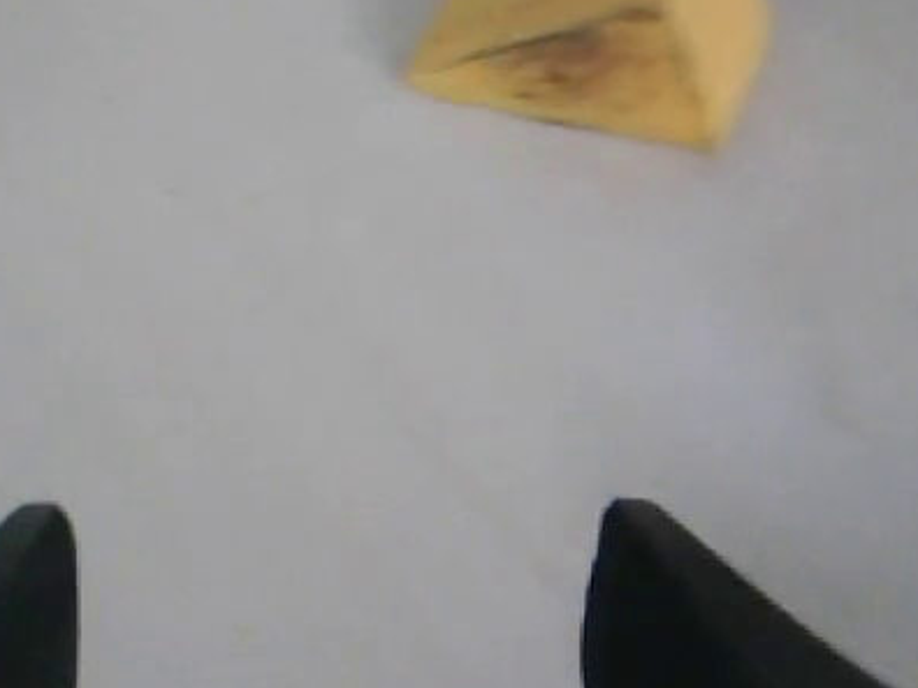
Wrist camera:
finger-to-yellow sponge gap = 12.3 cm
